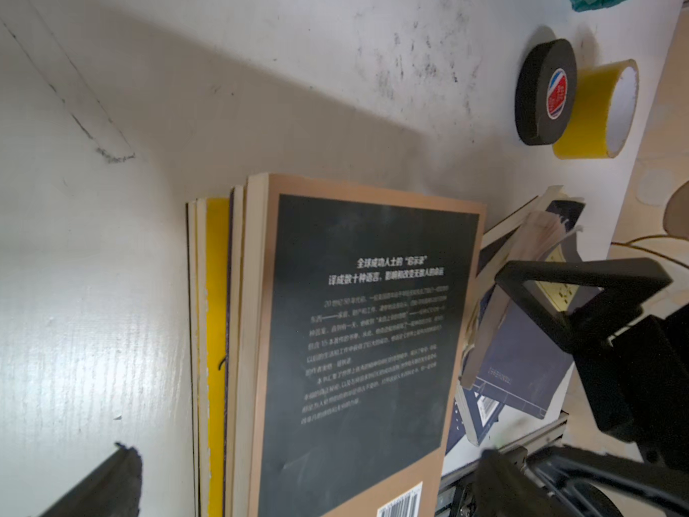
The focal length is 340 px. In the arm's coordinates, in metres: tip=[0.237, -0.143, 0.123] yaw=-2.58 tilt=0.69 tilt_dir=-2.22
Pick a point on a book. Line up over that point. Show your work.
Book: pixel (352, 278)
Spot straight below the gripper: (218, 373)
Offset right in the picture ≈ 0.054 m
Offset up in the picture ≈ 0.036 m
Picture right, in the arm's axes = (cos(yaw), sin(yaw)) = (cos(-2.58), sin(-2.58)) = (-0.846, -0.533)
Picture up, in the arm's axes = (-sin(yaw), cos(yaw)) = (0.533, -0.846)
Move = offset right × picture right + offset up × picture up = 0.054 × (-0.846, -0.533) + 0.036 × (0.533, -0.846) = (-0.026, -0.059) m
Target = tip + move = (0.237, -0.143) + (-0.026, -0.059) = (0.211, -0.202) m
Distance to move = √((-0.026)² + (-0.059)²) = 0.064 m
Lined up before moving (within 0.02 m)? 0.064 ≥ 0.02, so no
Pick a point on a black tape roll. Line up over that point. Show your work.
Black tape roll: pixel (547, 76)
Spot straight below the gripper: (218, 373)
Offset right in the picture ≈ 0.336 m
Offset up in the picture ≈ 0.163 m
Picture right, in the arm's axes = (cos(yaw), sin(yaw)) = (cos(-2.58), sin(-2.58)) = (-0.846, -0.533)
Picture up, in the arm's axes = (-sin(yaw), cos(yaw)) = (0.533, -0.846)
Move = offset right × picture right + offset up × picture up = 0.336 × (-0.846, -0.533) + 0.163 × (0.533, -0.846) = (-0.197, -0.317) m
Target = tip + move = (0.237, -0.143) + (-0.197, -0.317) = (0.040, -0.460) m
Distance to move = √((-0.197)² + (-0.317)²) = 0.373 m
Lined up before moving (within 0.02 m)? 0.373 ≥ 0.02, so no
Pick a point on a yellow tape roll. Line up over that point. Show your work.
Yellow tape roll: pixel (607, 89)
Spot straight below the gripper: (218, 373)
Offset right in the picture ≈ 0.409 m
Offset up in the picture ≈ 0.158 m
Picture right, in the arm's axes = (cos(yaw), sin(yaw)) = (cos(-2.58), sin(-2.58)) = (-0.846, -0.533)
Picture up, in the arm's axes = (-sin(yaw), cos(yaw)) = (0.533, -0.846)
Move = offset right × picture right + offset up × picture up = 0.409 × (-0.846, -0.533) + 0.158 × (0.533, -0.846) = (-0.262, -0.352) m
Target = tip + move = (0.237, -0.143) + (-0.262, -0.352) = (-0.025, -0.495) m
Distance to move = √((-0.262)² + (-0.352)²) = 0.439 m
Lined up before moving (within 0.02 m)? 0.439 ≥ 0.02, so no
